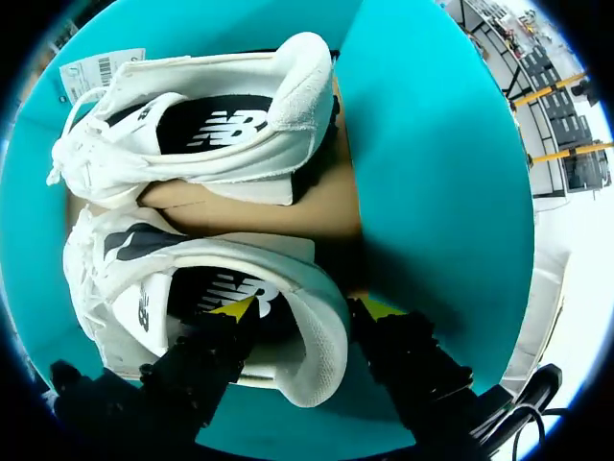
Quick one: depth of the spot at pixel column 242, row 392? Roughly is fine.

About 98 millimetres

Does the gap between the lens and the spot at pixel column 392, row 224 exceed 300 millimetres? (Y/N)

N

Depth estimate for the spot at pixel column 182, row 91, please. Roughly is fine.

About 101 millimetres

